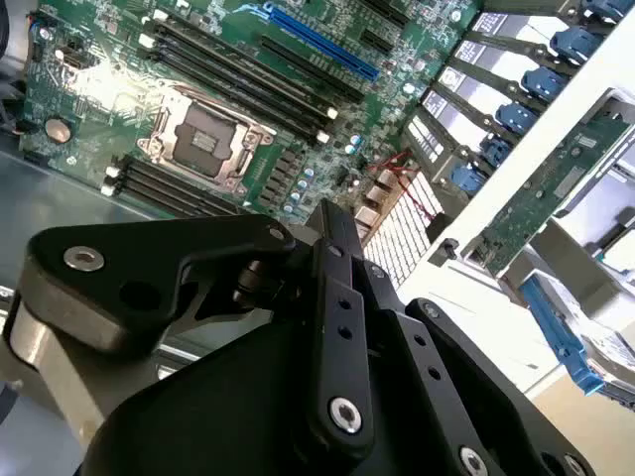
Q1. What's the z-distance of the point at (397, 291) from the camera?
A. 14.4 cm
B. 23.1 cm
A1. B. 23.1 cm

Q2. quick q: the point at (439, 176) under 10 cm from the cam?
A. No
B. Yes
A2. A. No

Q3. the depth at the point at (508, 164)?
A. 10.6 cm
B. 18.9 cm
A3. B. 18.9 cm

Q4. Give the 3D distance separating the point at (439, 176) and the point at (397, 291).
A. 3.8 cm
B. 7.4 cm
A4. B. 7.4 cm

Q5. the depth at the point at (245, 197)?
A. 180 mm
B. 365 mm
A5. B. 365 mm

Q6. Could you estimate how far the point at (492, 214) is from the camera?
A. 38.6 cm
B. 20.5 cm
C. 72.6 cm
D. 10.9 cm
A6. B. 20.5 cm

